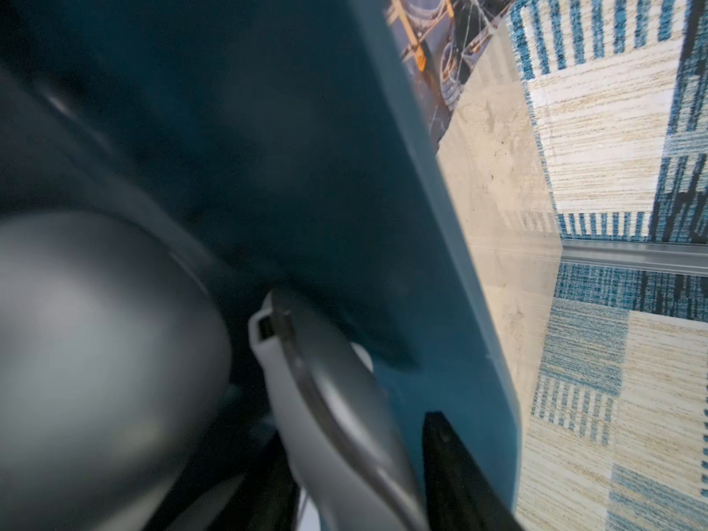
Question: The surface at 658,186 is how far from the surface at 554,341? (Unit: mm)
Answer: The distance is about 277 mm.

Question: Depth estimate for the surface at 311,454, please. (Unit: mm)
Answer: Maybe 63 mm.

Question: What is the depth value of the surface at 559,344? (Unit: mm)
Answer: 510 mm or so.

